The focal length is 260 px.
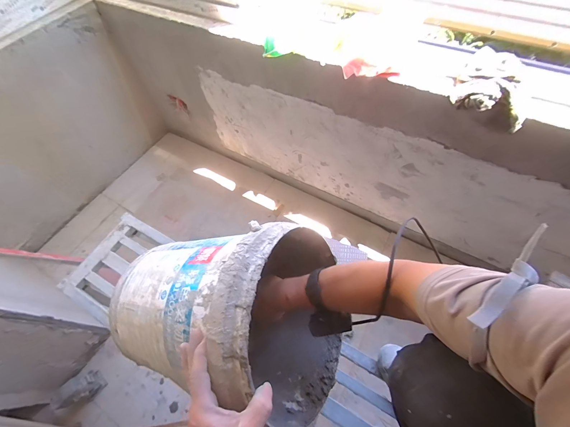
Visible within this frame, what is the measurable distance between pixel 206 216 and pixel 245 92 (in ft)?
2.398

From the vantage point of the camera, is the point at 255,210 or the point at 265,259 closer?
the point at 265,259

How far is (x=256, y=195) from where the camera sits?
1633 millimetres

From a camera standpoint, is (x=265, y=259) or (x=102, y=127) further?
(x=102, y=127)

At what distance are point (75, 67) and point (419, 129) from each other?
1.582 meters

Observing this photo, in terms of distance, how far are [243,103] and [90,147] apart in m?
0.986

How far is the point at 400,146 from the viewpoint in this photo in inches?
39.65

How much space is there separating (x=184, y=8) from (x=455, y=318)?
1.367 m

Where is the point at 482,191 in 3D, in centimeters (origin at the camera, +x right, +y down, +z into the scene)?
(75.7, -8.6, 100.6)

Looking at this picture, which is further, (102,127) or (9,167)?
(102,127)

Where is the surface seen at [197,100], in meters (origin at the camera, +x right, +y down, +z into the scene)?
(-0.479, -0.619, 1.441)

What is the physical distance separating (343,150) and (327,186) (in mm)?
302

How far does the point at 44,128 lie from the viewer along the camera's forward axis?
52.32 inches

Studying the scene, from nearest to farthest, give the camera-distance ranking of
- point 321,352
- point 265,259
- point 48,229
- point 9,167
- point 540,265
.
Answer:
point 265,259 < point 321,352 < point 540,265 < point 9,167 < point 48,229

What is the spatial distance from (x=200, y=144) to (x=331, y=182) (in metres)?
0.925

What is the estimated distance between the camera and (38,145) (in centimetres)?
134.6

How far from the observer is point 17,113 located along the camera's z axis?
3.985ft

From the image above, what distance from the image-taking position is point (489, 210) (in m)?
1.067

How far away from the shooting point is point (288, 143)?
131.7 centimetres

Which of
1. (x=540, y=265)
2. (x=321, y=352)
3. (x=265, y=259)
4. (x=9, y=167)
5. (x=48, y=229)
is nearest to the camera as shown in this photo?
(x=265, y=259)

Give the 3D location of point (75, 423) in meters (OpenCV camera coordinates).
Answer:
(-0.854, 0.861, 1.074)

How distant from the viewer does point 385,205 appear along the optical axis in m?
1.319

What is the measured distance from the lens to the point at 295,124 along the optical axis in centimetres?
119.8
